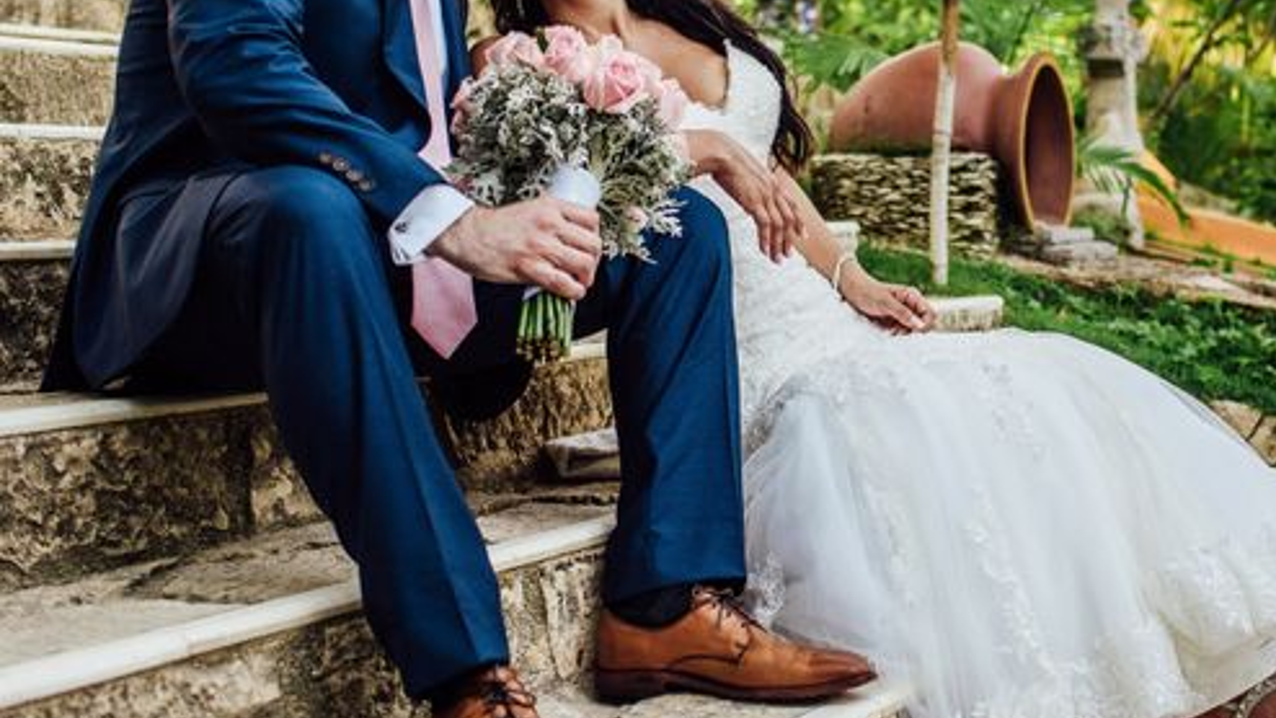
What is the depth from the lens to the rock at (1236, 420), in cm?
512.9
